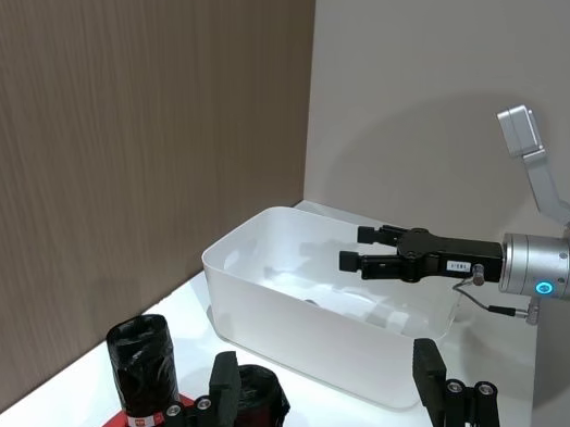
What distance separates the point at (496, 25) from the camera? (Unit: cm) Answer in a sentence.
In this image, the depth of the point at (496, 25) is roughly 64.2 centimetres.
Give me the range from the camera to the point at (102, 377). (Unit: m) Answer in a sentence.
From the viewpoint of this photo, the point at (102, 377) is 0.507 metres away.
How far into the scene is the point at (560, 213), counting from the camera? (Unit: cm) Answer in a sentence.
Measured from the camera, the point at (560, 213) is 34.9 centimetres away.
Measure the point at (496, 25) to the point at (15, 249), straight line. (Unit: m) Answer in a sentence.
From the point at (496, 25) to the point at (15, 249) it is 0.704 metres.
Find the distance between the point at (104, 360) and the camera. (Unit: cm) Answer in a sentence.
Looking through the camera, the point at (104, 360) is about 53.2 centimetres away.
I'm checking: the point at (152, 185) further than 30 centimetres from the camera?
Yes.
